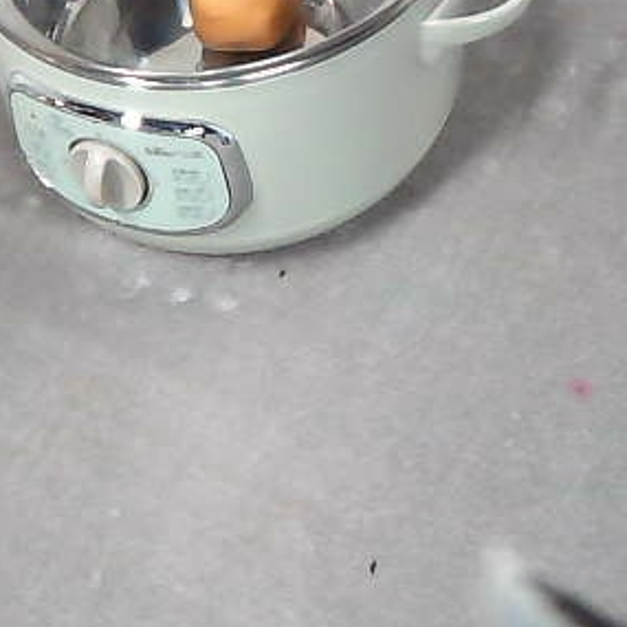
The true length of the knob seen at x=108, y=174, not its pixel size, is 37 mm.
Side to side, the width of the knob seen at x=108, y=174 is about 26 mm.
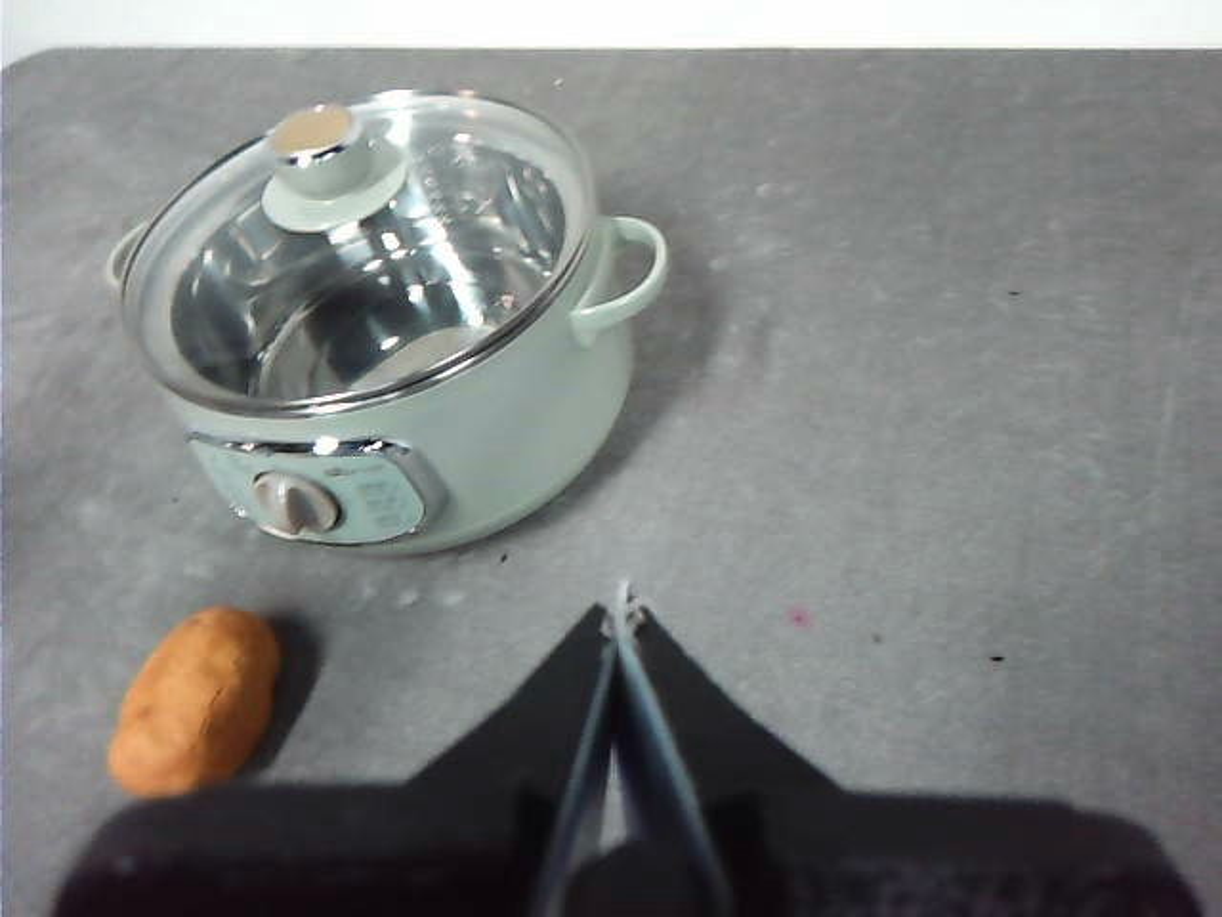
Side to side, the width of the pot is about 229 mm.
